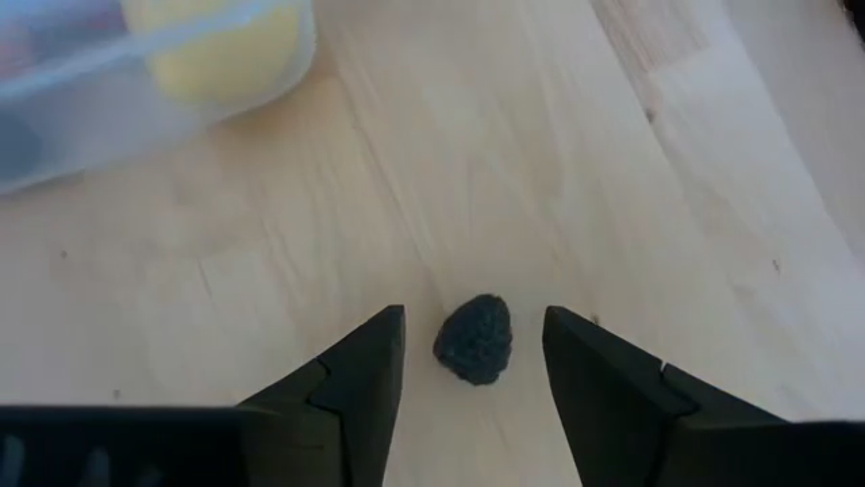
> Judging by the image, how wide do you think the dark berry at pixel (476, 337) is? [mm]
23 millimetres
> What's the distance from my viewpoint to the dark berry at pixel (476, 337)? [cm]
13.4 centimetres
